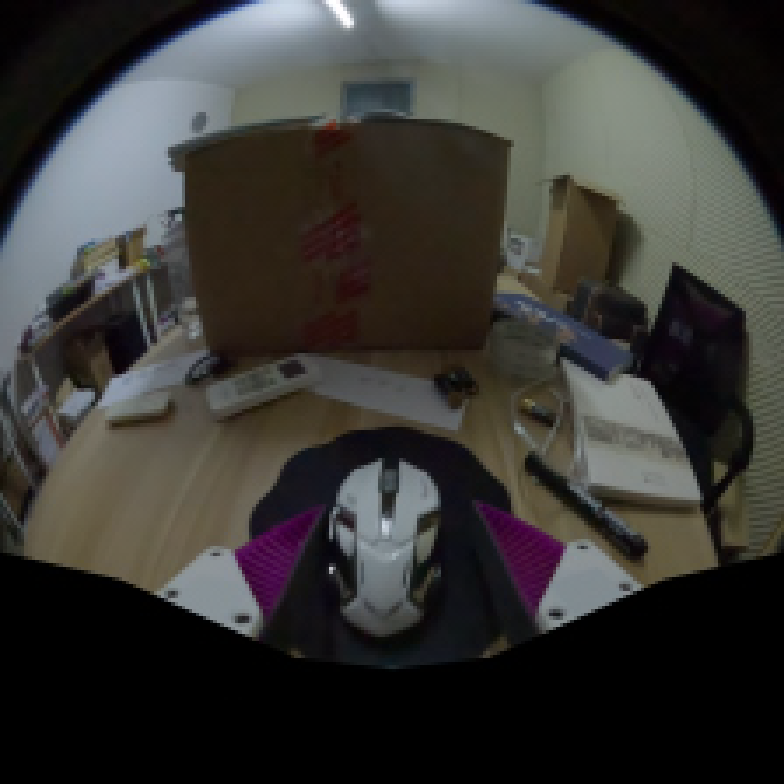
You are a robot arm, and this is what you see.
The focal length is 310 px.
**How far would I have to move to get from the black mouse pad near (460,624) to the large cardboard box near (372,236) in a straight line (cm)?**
About 37.7cm.

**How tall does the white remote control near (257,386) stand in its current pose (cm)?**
About 1.8cm.

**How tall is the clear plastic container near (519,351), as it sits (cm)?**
About 4.7cm.

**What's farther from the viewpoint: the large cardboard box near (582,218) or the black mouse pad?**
The large cardboard box.

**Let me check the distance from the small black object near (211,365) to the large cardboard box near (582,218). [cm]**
About 209.2cm.

